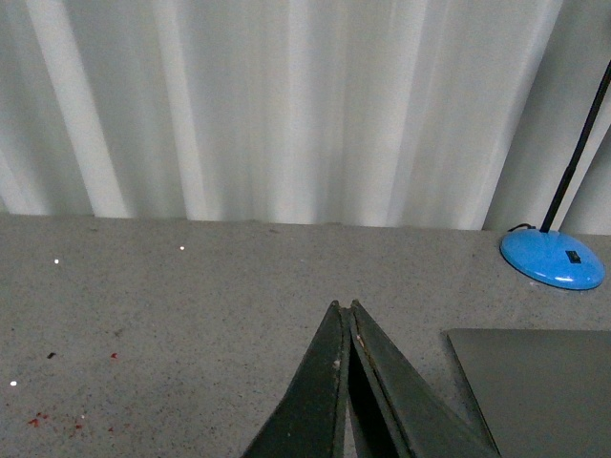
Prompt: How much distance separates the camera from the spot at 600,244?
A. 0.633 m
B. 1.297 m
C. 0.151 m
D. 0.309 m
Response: A.

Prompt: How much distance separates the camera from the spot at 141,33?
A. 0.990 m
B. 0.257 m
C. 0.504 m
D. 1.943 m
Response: C.

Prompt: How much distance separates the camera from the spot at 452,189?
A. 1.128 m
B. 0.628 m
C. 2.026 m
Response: B.

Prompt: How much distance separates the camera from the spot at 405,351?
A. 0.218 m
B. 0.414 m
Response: B.

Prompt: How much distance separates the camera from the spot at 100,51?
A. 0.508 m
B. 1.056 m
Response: A.

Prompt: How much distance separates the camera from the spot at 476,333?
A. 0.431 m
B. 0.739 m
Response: A.

